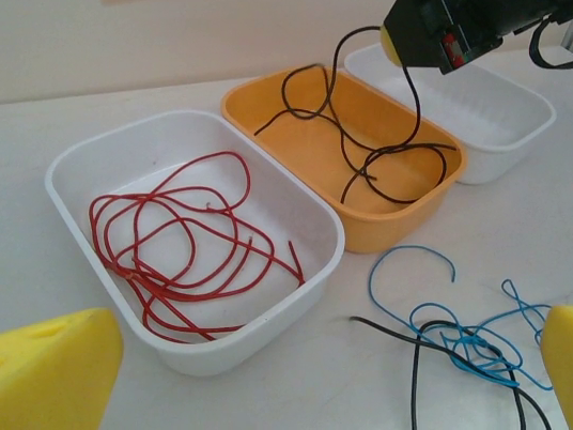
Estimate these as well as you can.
Query: In terms of horizontal position, does the orange plastic tub located at x=376, y=221 sit left of the gripper? Format: JSON
Result: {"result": false}
Query: Which lateral direction in the image, right or left, should the rounded white plastic tray located at x=126, y=159 be shifted to align with the gripper? Format: JSON
Result: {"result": "right"}
Query: Does 10 centimeters of forward motion overshoot the orange plastic tub located at x=376, y=221, in terms of where the gripper's fingertips end up? Format: JSON
Result: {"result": false}
